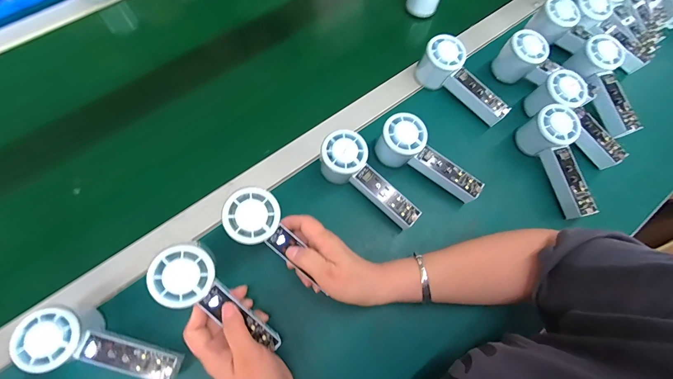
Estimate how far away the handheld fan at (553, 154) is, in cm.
44.7
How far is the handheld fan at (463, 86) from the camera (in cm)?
48.3
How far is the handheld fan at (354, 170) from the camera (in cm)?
41.7
